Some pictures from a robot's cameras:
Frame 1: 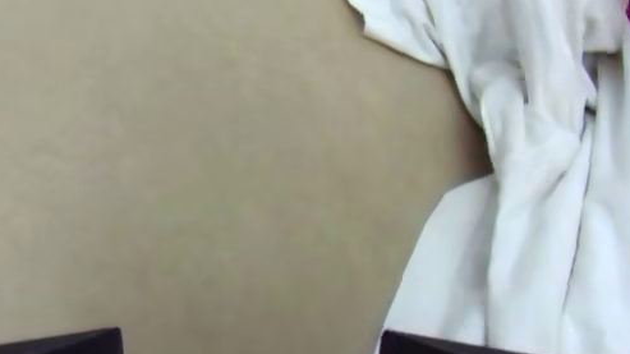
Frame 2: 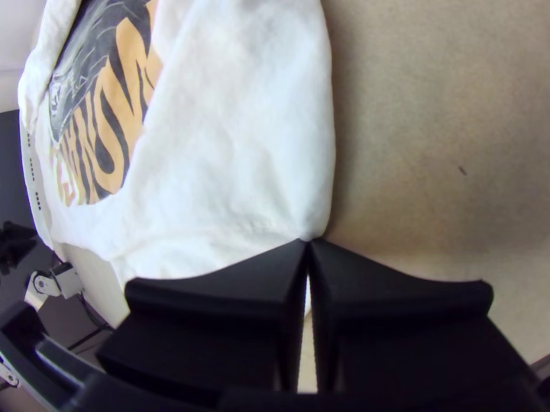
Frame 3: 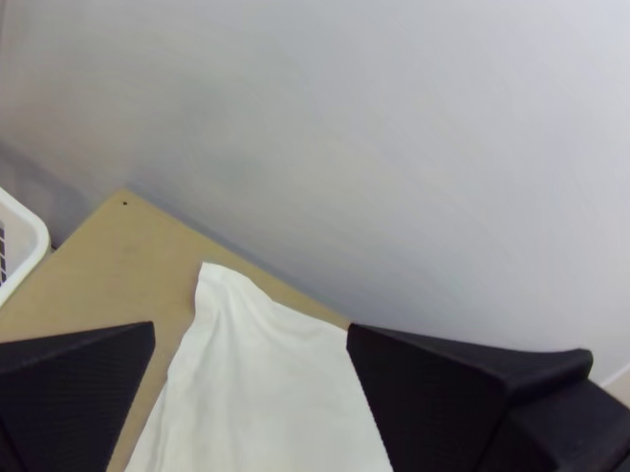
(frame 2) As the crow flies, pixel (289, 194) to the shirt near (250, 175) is 2 centimetres.
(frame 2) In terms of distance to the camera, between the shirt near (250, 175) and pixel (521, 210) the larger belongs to the shirt near (250, 175).
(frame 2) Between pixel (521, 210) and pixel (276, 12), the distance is 12 centimetres.
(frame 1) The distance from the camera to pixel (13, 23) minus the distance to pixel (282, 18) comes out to -7 centimetres.
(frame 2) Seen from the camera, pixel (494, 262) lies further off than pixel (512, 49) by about 3 centimetres.
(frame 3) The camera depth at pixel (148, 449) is 24 centimetres.
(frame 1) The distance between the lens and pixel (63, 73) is 21 centimetres.
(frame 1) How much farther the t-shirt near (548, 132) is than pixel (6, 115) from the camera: 4 centimetres.
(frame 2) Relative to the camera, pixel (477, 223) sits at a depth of 8 centimetres.
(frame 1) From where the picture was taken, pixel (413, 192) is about 26 centimetres away.
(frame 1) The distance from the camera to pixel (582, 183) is 22 centimetres.
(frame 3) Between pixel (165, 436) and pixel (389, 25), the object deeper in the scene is pixel (389, 25).
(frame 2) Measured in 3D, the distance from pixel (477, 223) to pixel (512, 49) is 7 centimetres.
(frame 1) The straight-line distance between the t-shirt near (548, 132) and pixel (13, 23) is 33 centimetres.
